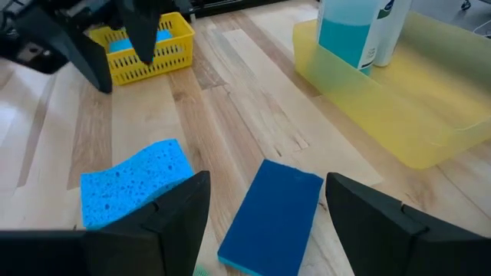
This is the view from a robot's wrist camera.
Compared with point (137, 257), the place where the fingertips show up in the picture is higher.
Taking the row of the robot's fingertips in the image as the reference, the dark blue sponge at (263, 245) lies below it.
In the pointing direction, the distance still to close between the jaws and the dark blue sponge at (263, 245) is 6 centimeters.
